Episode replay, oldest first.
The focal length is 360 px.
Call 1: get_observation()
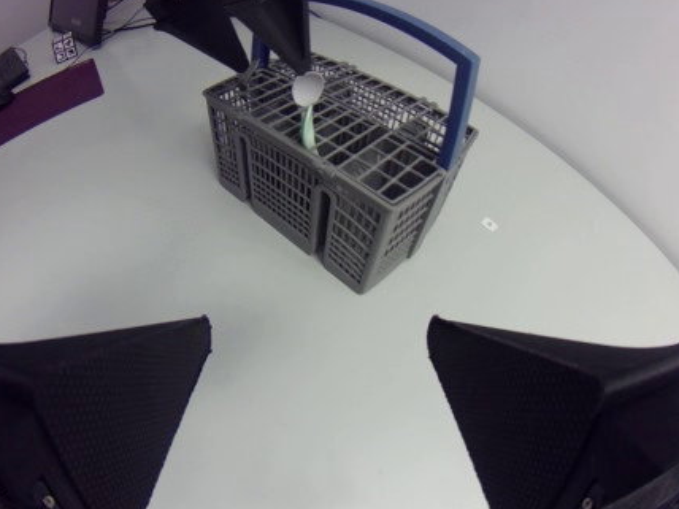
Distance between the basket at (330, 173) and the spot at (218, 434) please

209 mm.

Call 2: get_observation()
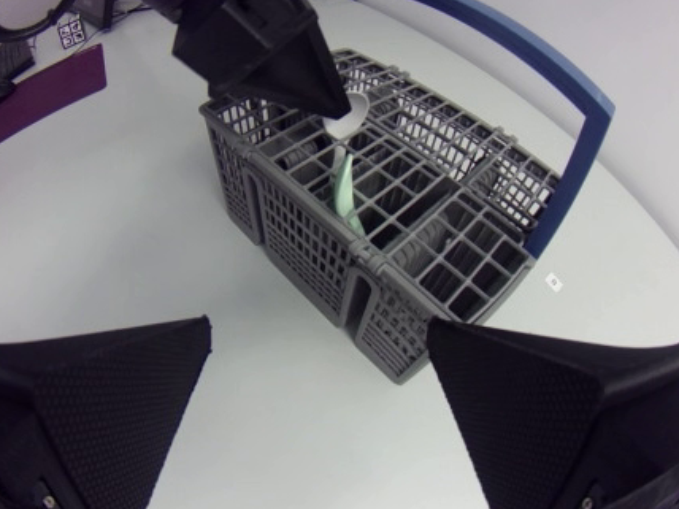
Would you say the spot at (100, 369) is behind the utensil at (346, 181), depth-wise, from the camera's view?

No.

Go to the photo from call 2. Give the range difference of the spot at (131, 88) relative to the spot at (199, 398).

208 mm.

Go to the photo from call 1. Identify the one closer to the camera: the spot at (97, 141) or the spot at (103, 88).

The spot at (97, 141).

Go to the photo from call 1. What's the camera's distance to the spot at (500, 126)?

545 mm.

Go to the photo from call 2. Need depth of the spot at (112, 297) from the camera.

262 mm.

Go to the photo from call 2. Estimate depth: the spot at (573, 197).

138 mm.

